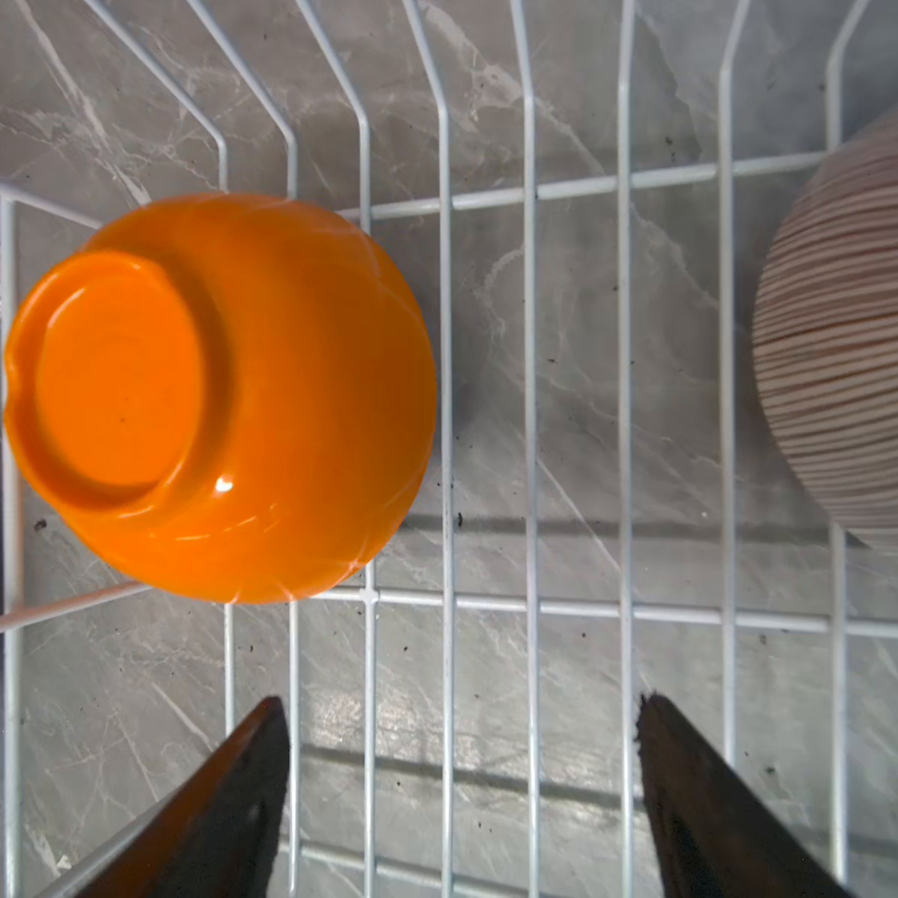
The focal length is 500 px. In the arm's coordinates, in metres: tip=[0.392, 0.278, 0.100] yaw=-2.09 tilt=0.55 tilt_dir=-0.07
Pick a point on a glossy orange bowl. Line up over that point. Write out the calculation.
Glossy orange bowl: pixel (222, 363)
Where the gripper would land: (515, 601)
Gap right in the image ~ -0.049 m
Gap up in the image ~ 0.065 m
Image right, in the arm's axes = (cos(yaw), sin(yaw)) = (cos(-2.09), sin(-2.09)) = (-0.496, -0.868)
Image up, in the arm's axes = (-sin(yaw), cos(yaw)) = (0.868, -0.496)
Move = gap right * image right + gap up * image up = -0.049 * (-0.496, -0.868) + 0.065 * (0.868, -0.496) = (0.081, 0.010) m
Goal = tip + move = (0.392, 0.278) + (0.081, 0.010) = (0.473, 0.288) m
Distance to move = sqrt(0.081**2 + 0.010**2) = 0.082 m
Lined up before the move (within 0.02 m)? 0.082 >= 0.02, so no
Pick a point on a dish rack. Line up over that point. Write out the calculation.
Dish rack: pixel (836, 625)
Where the gripper would land: (515, 601)
Gap right in the image ~ 0.094 m
Gap up in the image ~ -0.001 m
Image right, in the arm's axes = (cos(yaw), sin(yaw)) = (cos(-2.09), sin(-2.09)) = (-0.496, -0.868)
Image up, in the arm's axes = (-sin(yaw), cos(yaw)) = (0.868, -0.496)
Move = gap right * image right + gap up * image up = 0.094 * (-0.496, -0.868) + (-0.001) * (0.868, -0.496) = (-0.047, -0.081) m
Goal = tip + move = (0.392, 0.278) + (-0.047, -0.081) = (0.345, 0.197) m
Distance to move = sqrt((-0.047)**2 + (-0.081)**2) = 0.094 m
Lined up before the move (within 0.02 m)? 0.094 >= 0.02, so no
